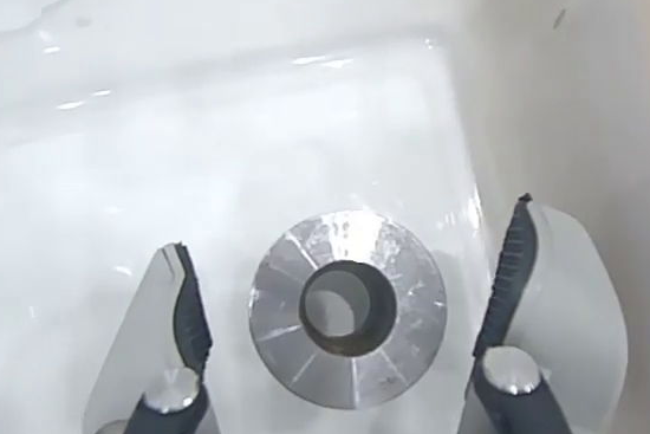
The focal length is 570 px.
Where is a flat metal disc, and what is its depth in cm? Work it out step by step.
Position in the image: (396, 354)
Opposite edges: (248, 310), (447, 310)
Span in pixels = 447 - 248 = 199 px
Physical span ≈ 3.9 cm
Distance = focal length · physical span / span in pixels = 570 · 3.9 / 199 = 11.2 cm
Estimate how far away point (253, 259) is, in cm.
15.9
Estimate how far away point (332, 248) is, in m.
0.115
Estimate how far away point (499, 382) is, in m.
0.087
